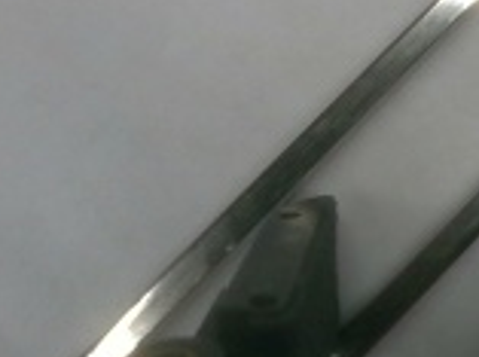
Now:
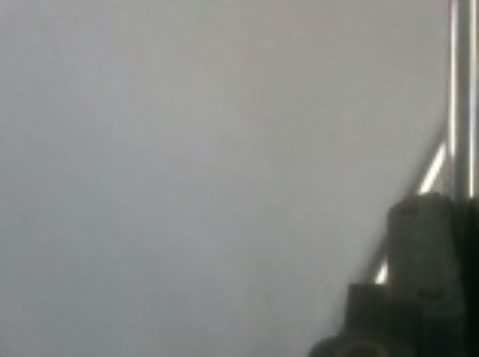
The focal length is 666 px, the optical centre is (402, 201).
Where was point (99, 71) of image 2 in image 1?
out of view
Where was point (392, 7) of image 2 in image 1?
out of view
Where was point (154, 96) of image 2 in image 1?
out of view
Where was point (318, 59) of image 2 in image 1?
out of view
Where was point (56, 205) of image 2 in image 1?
out of view
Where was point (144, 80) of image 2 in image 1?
out of view
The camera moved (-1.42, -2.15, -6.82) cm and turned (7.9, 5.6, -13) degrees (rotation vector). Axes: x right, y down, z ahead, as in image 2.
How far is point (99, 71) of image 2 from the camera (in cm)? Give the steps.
Match in image 1: out of view, so can't triangulate
Estimated depth ≈ 17.1 cm
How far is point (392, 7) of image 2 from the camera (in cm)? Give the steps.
Match in image 1: out of view, so can't triangulate
Estimated depth ≈ 17.9 cm
